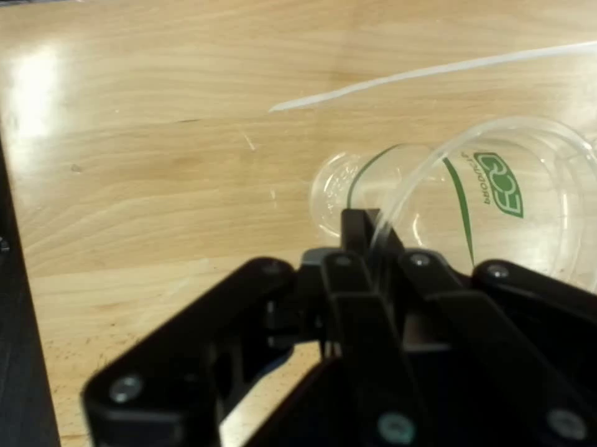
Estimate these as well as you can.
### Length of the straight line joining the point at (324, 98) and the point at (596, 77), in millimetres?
They're about 173 millimetres apart.

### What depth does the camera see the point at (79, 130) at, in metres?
Depth: 0.284 metres.

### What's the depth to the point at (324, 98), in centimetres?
It's 28.9 centimetres away.

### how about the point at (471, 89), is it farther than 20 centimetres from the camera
yes

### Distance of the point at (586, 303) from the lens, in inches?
Roughly 4.3 inches.

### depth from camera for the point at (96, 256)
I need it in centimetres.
29.5 centimetres or so.

